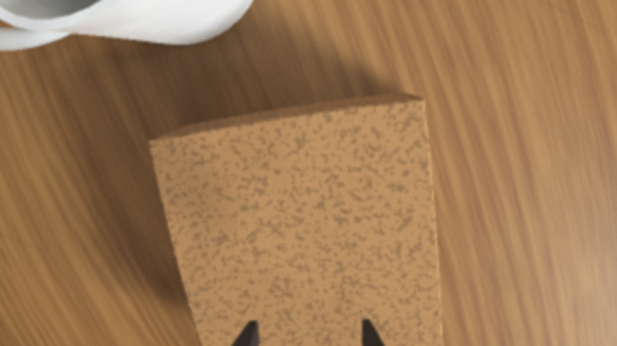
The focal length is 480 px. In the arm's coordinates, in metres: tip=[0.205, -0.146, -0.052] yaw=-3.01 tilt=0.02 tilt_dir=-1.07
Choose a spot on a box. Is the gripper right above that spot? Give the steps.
Box: pixel (307, 237)
Going straight down, the gripper lands at: (315, 280)
Gap right in the picture ≈ -0.003 m
Gap up in the picture ≈ 0.019 m
Picture right, in the arm's axes = (cos(yaw), sin(yaw)) = (cos(-3.01), sin(-3.01)) = (-0.991, -0.131)
Picture up, in the arm's axes = (-sin(yaw), cos(yaw)) = (0.131, -0.991)
Move = gap right × picture right + gap up × picture up = -0.003 × (-0.991, -0.131) + 0.019 × (0.131, -0.991) = (0.005, -0.018) m
Goal = tip + move = (0.205, -0.146) + (0.005, -0.018) = (0.210, -0.164) m
Length of the move = √(0.005² + (-0.018)²) = 0.019 m
Lined up (within 0.02 m)? 0.019 < 0.02, so yes
